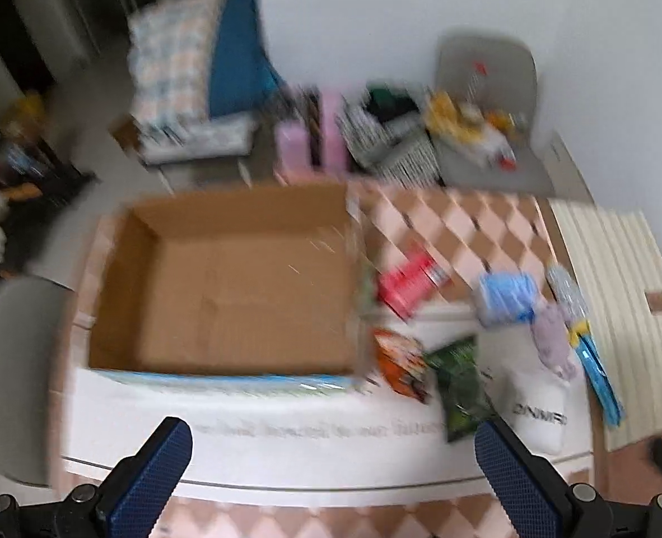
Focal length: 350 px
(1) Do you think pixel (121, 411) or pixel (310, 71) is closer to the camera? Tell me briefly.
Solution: Pixel (121, 411) is the nearer one.
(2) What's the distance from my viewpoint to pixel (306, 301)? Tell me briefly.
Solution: Estimated at 45.2 cm.
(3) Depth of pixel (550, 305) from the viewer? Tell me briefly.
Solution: Somewhere near 42.6 cm.
